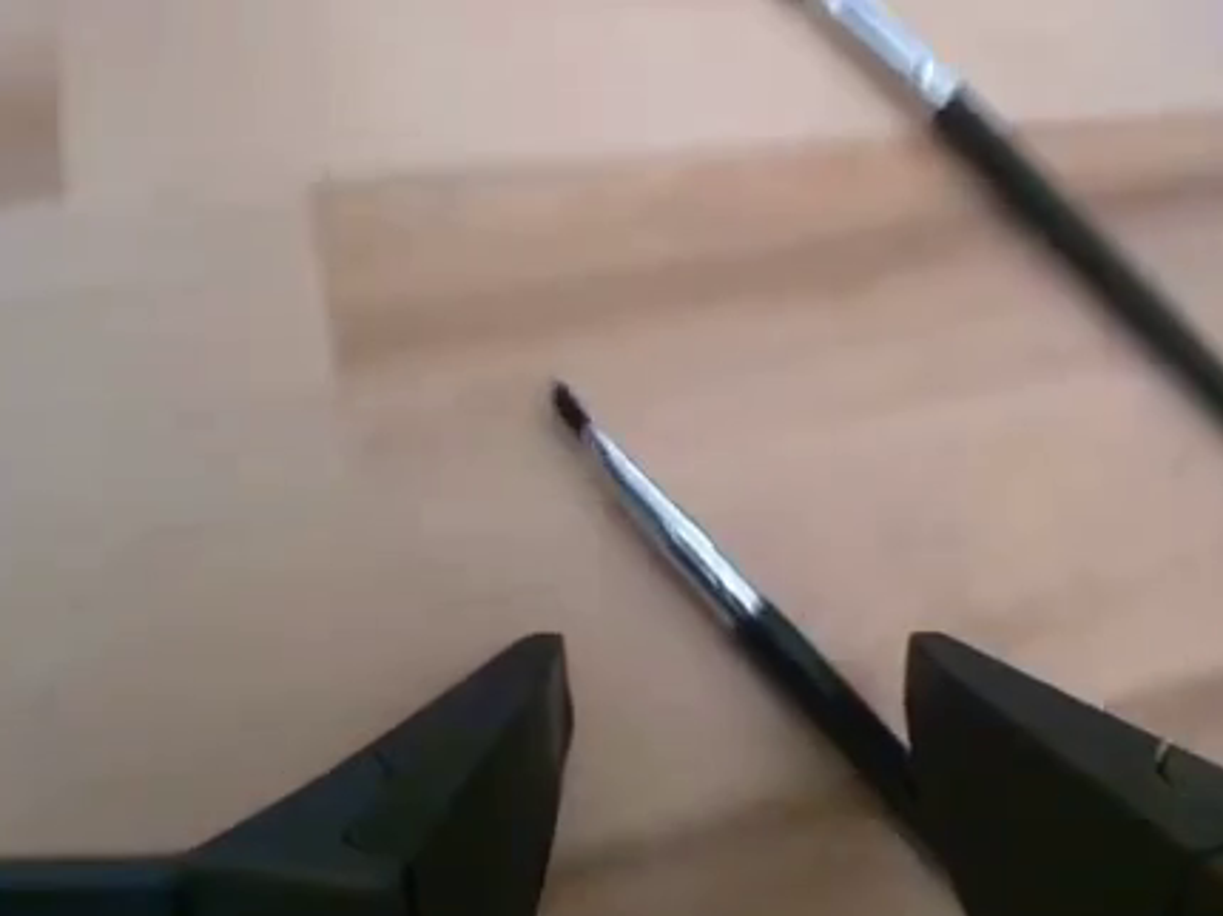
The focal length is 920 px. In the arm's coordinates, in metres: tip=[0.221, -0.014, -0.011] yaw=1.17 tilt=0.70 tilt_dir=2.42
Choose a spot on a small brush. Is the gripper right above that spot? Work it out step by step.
Small brush: at (718, 581)
Spot straight below the gripper: (719, 689)
Error right in the image ≈ 0.000 m
Error up in the image ≈ 0.014 m
Image right, in the arm's axes = (cos(yaw), sin(yaw)) = (cos(1.17), sin(1.17)) = (0.390, 0.921)
Image up, in the arm's axes = (-sin(yaw), cos(yaw)) = (-0.921, 0.390)
Move = error right × image right + error up × image up = 0.000 × (0.390, 0.921) + 0.014 × (-0.921, 0.390) = (-0.013, 0.005) m
Goal = tip + move = (0.221, -0.014) + (-0.013, 0.005) = (0.208, -0.009) m
Distance to move = √((-0.013)² + 0.005²) = 0.014 m
Lined up (within 0.02 m)? 0.014 < 0.02, so yes
